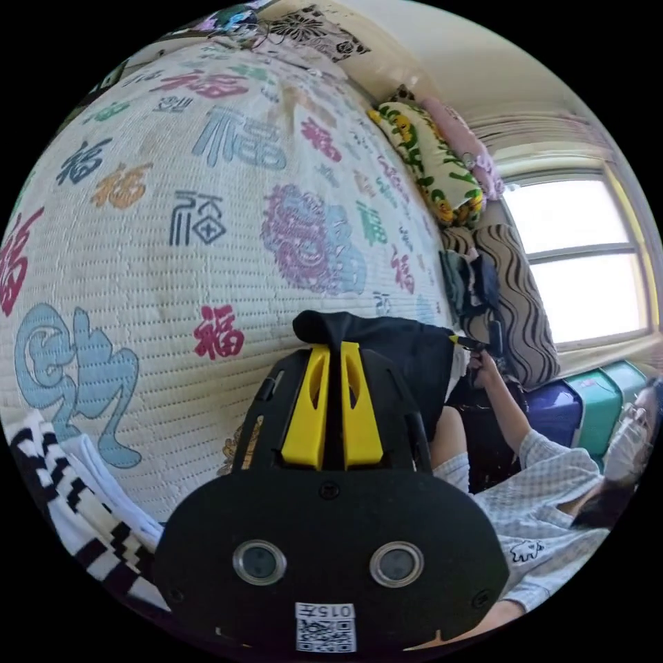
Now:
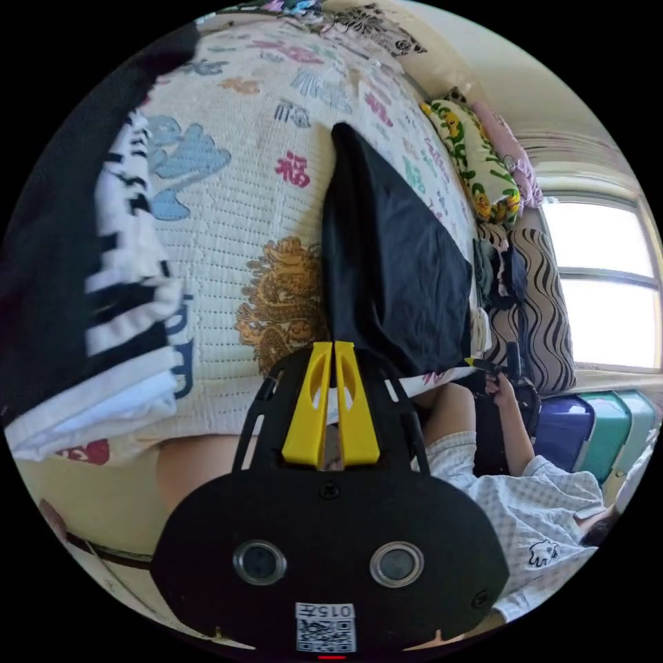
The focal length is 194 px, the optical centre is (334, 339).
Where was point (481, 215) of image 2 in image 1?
[444, 220]
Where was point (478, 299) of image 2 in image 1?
[452, 316]
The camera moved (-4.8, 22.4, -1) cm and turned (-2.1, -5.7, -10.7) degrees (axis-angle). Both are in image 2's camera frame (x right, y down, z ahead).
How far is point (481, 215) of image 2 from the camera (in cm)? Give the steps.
Same point in image 1: (444, 220)
Lens distortion: too large to triangulate
Depth: about 120.1 cm
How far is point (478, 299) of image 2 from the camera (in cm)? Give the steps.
Same point in image 1: (452, 316)
Lens distortion: too large to triangulate
Depth: about 104.7 cm
